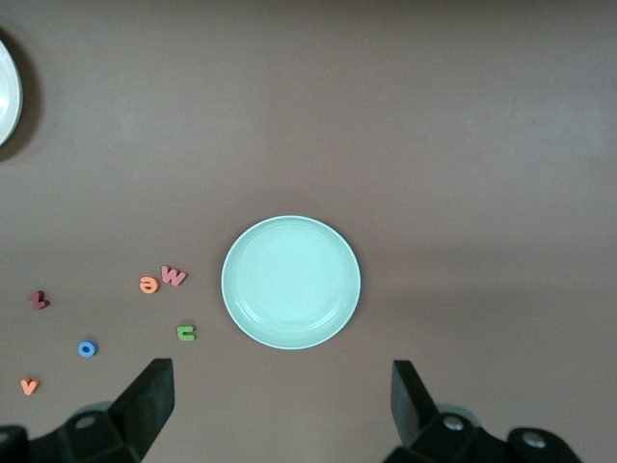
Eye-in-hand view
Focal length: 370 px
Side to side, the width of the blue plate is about 19.9 cm.
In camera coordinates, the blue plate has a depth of 55.6 cm.
